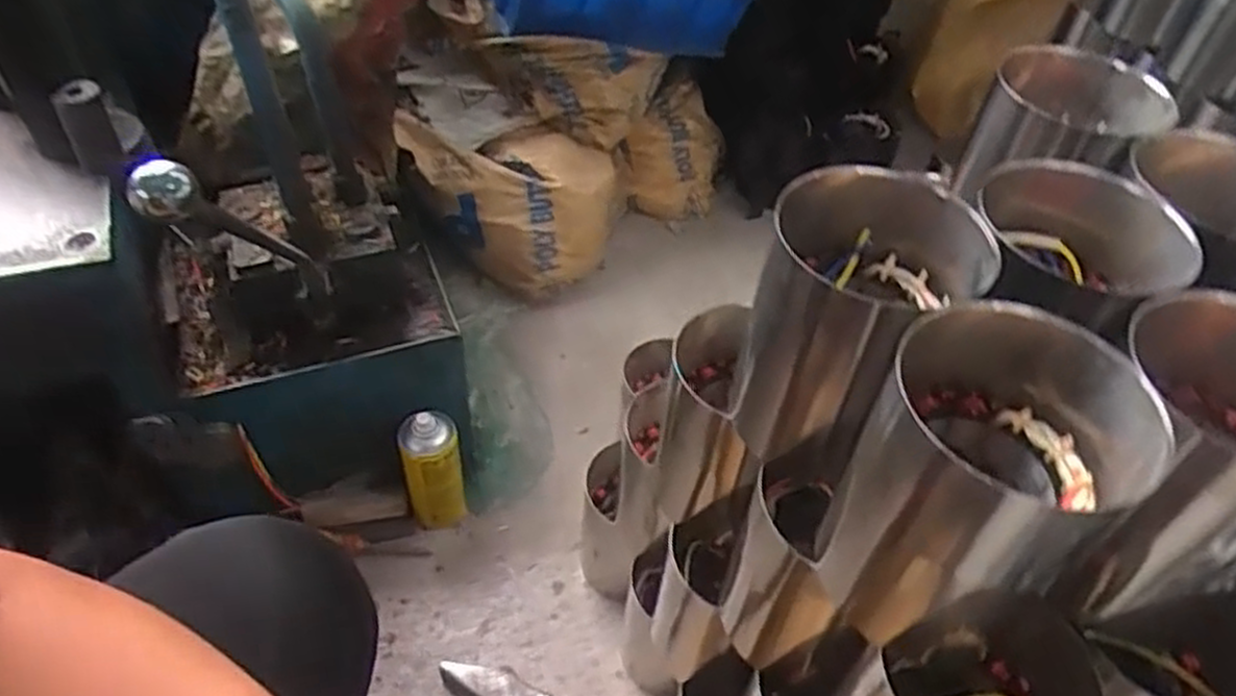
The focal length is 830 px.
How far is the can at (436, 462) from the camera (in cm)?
98.5
